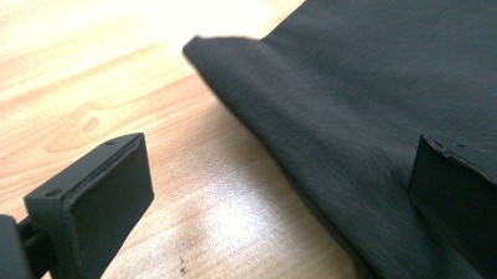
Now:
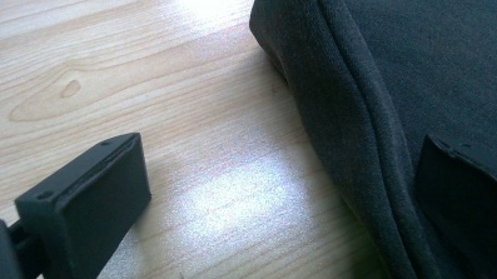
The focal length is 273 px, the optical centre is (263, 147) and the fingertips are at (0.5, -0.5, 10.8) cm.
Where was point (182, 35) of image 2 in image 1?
[175, 74]
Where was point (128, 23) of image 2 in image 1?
[132, 67]
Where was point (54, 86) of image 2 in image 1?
[79, 123]
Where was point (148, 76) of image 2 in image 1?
[150, 110]
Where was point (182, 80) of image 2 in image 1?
[176, 111]
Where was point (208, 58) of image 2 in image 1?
[196, 91]
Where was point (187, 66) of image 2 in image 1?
[180, 100]
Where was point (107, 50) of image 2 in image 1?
[117, 91]
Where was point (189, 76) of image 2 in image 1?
[182, 108]
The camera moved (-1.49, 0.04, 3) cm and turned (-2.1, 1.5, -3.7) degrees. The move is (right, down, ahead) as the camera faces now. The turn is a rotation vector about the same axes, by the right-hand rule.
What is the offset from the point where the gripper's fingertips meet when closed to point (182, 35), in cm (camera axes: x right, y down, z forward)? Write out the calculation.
Same point in image 1: (175, 74)
Lens distortion: small
Corrected for the turn = (175, 74) rotated by (2.1, -1.5, 3.7) degrees = (171, 57)
Shift in y = 57 - 35 = 22 px
Pixels from centre = 57 - 147 = -90 px
Depth = (focal length * move down - pixels from centre * move ahead) / shift = (273 * 0.04 - (-90) * 3) / 22 = (10.92 - (-270)) / 22 = 280.92 / 22 = 12.8 cm
Right of the camera = (x - centre x) * depth / focal length = (182 - 263) * 12.8 / 273 = -3.8 cm
Down from the camera = (y - centre y) * depth / focal length = (35 - 147) * 12.8 / 273 = -5.3 cm
Offset = (right, down, depth) - fingertips = (-3.8, -5.3, 12.8) - (0.5, -0.5, 10.8) = (-4.3, -4.8, 2.0) cm
Between the fingers? no
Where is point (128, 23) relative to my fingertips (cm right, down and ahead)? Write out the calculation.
Same point in image 1: (132, 67)
Lens distortion: small
Corrected for the turn = (132, 67) rotated by (2.1, -1.5, 3.7) degrees = (127, 46)
Shift in y = 46 - 23 = 23 px
Pixels from centre = 46 - 147 = -101 px
Depth = (focal length * move down - pixels from centre * move ahead) / shift = (273 * 0.04 - (-101) * 3) / 23 = (10.92 - (-303)) / 23 = 313.92 / 23 = 13.6 cm
Right of the camera = (x - centre x) * depth / focal length = (128 - 263) * 13.6 / 273 = -6.7 cm
Down from the camera = (y - centre y) * depth / focal length = (23 - 147) * 13.6 / 273 = -6.2 cm
Offset = (right, down, depth) - fingertips = (-6.7, -6.2, 13.6) - (0.5, -0.5, 10.8) = (-7.2, -5.7, 2.8) cm
Between the fingers? no
